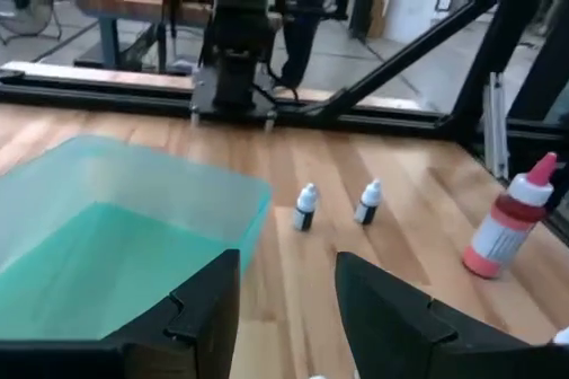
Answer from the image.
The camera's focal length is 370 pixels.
How much length does the red-tipped bottle have? Roughly is fine. Tell me briefly.
Answer: Approximately 12 cm.
